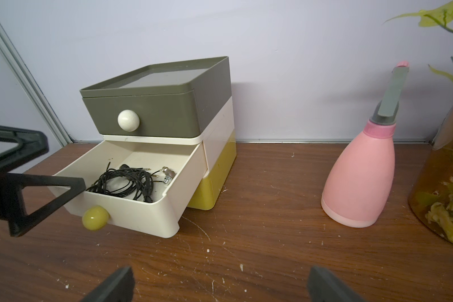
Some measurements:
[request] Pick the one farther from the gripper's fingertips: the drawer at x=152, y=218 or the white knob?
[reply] white knob
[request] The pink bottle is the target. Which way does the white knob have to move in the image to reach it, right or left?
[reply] right
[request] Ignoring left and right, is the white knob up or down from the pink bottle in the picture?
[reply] up
